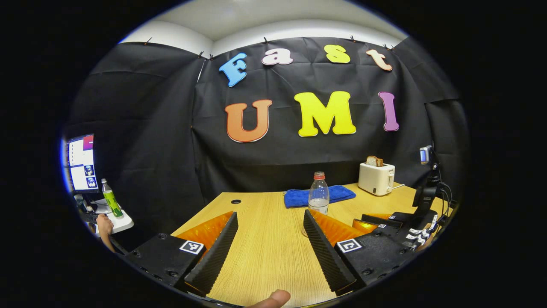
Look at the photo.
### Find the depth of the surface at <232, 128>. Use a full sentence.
The surface at <232, 128> has a depth from the camera of 74.7 centimeters.

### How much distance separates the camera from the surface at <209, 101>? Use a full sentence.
From the lens, the surface at <209, 101> is about 75.8 centimeters away.

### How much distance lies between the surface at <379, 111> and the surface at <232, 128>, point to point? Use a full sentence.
The vector from the surface at <379, 111> to the surface at <232, 128> has a length of 91.1 centimeters.

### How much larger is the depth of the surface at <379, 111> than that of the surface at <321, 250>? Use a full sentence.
The camera's distance to the surface at <379, 111> is greater than its distance to the surface at <321, 250> by 52.1 centimeters.

